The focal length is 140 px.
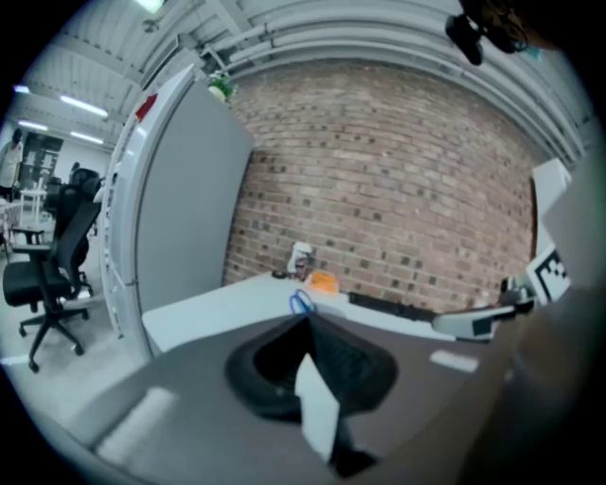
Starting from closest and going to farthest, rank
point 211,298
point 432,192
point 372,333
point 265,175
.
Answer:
point 372,333 → point 211,298 → point 432,192 → point 265,175

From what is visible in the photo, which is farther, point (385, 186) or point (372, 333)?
point (385, 186)

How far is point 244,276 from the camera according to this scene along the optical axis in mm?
814

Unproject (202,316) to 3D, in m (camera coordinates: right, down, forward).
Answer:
(-0.236, 0.171, 0.268)

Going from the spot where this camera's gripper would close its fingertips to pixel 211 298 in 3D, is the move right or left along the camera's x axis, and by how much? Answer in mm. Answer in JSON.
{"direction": "left", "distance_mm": 271}

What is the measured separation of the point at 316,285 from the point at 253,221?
507 mm

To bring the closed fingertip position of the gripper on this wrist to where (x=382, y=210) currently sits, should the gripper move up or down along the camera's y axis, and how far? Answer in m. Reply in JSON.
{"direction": "up", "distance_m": 0.206}

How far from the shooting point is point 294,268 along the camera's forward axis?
63.9 cm

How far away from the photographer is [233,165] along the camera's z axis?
2.139ft

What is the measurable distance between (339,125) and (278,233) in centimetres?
70.5

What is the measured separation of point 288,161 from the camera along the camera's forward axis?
2.428ft

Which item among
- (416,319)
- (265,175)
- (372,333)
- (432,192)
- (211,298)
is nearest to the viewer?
(372,333)

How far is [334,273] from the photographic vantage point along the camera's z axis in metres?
0.678

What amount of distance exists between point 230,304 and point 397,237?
2.345 feet

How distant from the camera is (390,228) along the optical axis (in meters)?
0.608

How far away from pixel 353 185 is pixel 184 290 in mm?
954

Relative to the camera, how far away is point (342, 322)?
86 mm

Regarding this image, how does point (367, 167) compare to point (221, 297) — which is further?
point (367, 167)

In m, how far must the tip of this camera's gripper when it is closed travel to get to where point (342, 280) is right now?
0.600

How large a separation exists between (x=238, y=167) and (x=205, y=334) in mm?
775

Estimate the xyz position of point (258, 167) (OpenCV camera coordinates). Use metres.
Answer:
(-0.282, -0.466, 0.792)

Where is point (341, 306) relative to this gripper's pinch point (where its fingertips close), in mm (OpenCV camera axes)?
(133, 186, 394)

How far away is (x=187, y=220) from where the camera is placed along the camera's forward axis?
49.6 cm

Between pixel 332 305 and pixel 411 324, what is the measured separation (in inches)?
12.42

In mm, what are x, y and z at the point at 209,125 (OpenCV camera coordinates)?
(-398, -497, 434)

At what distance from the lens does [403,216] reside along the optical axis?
23.22 inches

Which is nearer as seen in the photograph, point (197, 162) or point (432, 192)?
point (197, 162)
